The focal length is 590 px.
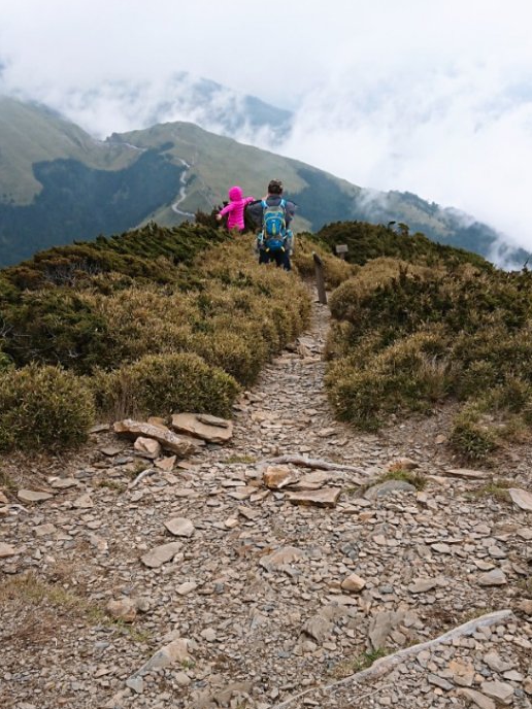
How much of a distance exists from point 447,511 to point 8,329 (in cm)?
994

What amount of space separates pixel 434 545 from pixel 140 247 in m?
16.8

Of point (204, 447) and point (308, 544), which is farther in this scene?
point (204, 447)

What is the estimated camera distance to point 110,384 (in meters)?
10.2

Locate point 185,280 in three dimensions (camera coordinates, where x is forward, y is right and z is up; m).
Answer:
(17.89, -2.45, 2.20)

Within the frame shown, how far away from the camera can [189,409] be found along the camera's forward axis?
10.4m

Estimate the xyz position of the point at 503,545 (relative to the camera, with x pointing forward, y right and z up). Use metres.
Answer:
(6.55, 2.64, -2.13)

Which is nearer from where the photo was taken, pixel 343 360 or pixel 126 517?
pixel 126 517

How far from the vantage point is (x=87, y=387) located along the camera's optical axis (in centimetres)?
1015

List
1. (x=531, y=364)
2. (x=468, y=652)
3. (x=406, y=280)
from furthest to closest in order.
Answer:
(x=406, y=280)
(x=531, y=364)
(x=468, y=652)

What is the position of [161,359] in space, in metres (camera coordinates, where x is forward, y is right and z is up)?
(10.92, -1.95, -0.09)

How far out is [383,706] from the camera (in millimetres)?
4509

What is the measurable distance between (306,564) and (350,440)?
380cm

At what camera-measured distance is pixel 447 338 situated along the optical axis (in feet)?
39.8

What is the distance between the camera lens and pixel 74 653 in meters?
5.03

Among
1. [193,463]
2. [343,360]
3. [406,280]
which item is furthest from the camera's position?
[406,280]

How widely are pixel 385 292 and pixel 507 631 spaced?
10.8m

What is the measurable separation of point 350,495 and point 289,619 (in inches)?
102

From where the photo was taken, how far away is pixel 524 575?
605cm

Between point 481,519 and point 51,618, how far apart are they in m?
4.96

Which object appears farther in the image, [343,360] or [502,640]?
[343,360]

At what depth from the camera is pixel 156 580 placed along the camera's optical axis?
6.12 meters

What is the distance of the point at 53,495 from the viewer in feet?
25.3
